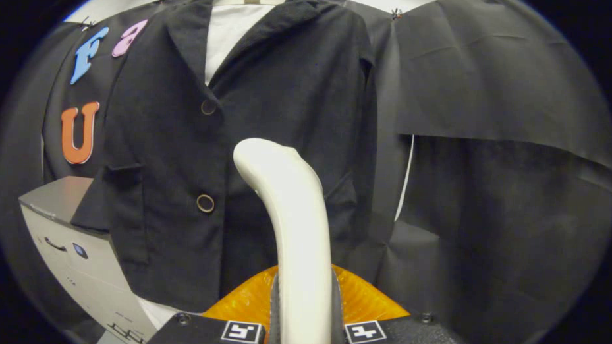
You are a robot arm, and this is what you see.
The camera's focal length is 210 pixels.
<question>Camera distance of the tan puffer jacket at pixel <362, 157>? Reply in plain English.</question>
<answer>The camera can't see the tan puffer jacket from here.</answer>
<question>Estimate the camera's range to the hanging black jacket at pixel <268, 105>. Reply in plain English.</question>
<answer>The camera sees the hanging black jacket at pixel <268, 105> at a depth of 23 cm.</answer>
